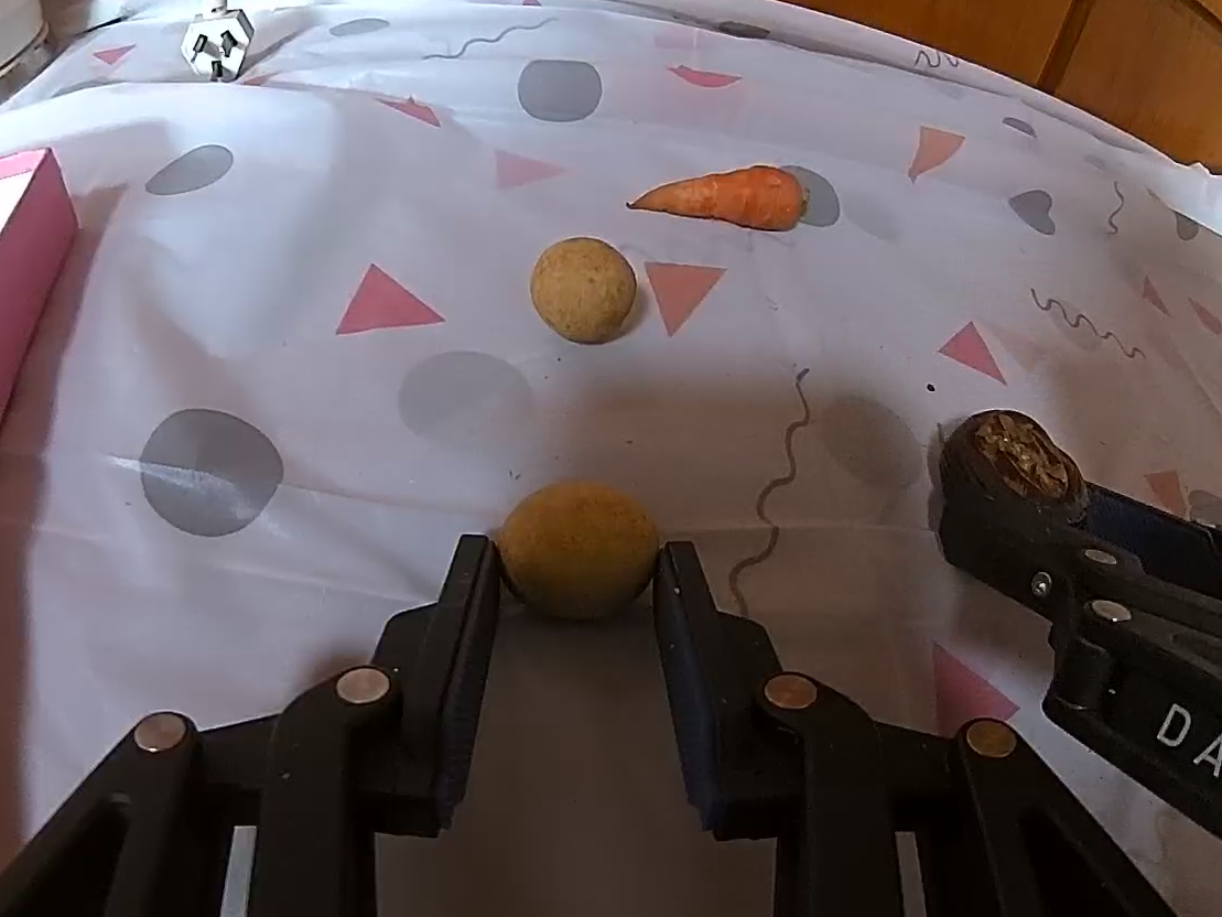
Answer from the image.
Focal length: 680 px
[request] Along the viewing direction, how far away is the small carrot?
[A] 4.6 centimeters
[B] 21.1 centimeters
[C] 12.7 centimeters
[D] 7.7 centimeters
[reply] [B] 21.1 centimeters
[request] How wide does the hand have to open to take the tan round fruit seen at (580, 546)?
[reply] 2.6 centimeters
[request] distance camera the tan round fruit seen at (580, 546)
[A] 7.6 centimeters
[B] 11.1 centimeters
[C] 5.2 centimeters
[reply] [B] 11.1 centimeters
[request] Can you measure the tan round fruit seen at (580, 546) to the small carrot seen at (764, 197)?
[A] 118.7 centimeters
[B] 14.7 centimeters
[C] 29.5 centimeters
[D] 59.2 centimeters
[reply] [B] 14.7 centimeters
